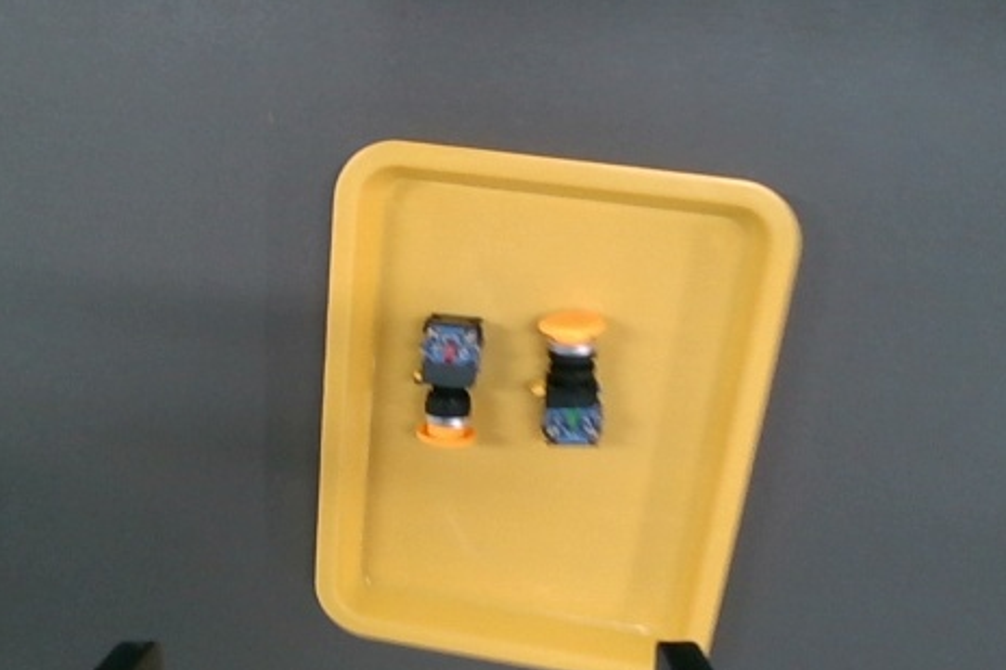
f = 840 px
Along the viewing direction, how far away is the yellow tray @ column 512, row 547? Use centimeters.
57.7 centimeters.
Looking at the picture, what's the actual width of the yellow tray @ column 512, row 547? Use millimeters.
264 millimeters.
